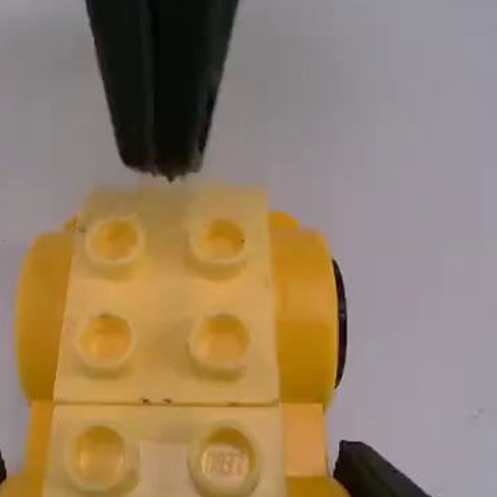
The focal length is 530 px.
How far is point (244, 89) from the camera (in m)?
0.159
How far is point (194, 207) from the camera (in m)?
0.084
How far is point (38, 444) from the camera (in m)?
0.082
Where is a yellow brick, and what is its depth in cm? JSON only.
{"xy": [169, 304], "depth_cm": 7.7}
